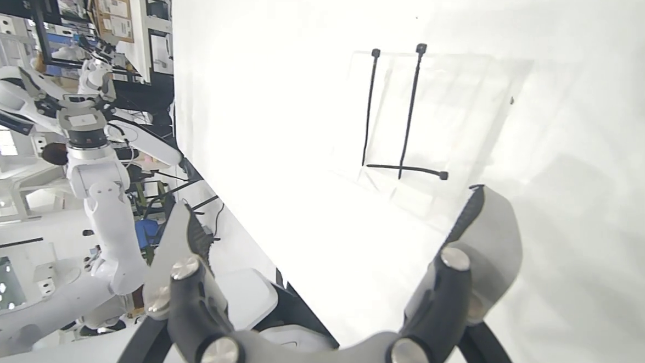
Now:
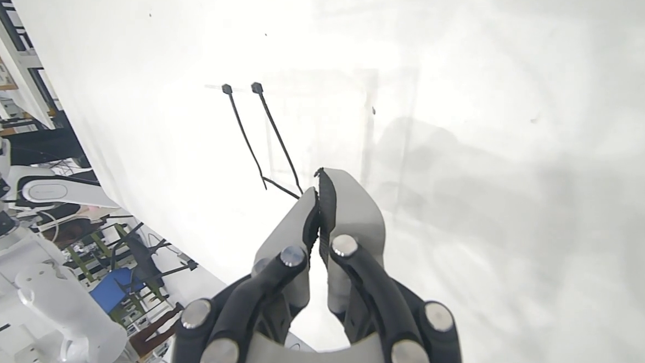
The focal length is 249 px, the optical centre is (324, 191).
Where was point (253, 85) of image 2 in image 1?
[419, 45]
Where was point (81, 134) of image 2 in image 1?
[179, 88]
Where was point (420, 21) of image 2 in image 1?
[598, 21]
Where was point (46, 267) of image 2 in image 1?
[115, 186]
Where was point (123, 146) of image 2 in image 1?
[216, 103]
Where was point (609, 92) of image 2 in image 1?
out of view
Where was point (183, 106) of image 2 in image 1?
[297, 74]
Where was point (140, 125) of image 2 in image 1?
[243, 86]
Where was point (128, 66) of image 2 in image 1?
[258, 32]
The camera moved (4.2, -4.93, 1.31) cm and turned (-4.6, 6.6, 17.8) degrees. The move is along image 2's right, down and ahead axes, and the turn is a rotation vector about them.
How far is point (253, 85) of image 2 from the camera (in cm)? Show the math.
Same point in image 1: (419, 45)
Lens distortion: small
With the camera's turn undone = (419, 45) rotated by (4.6, -6.6, -17.8) degrees = (339, 3)
Disparity in x = 339 - 253 = 86 px
Pixels from centre = 339 - 324 = 15 px
Depth = (focal length * move right - pixels from centre * move ahead) / disparity = (249 * 4.2 - 15 * 1.31) / 86 = (1045.8 - 19.65) / 86 = 1026.15 / 86 = 11.9 cm
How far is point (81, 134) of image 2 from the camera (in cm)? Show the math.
Same point in image 1: (179, 88)
Lens distortion: too large to triangulate
Estimated depth ≈ 55.9 cm
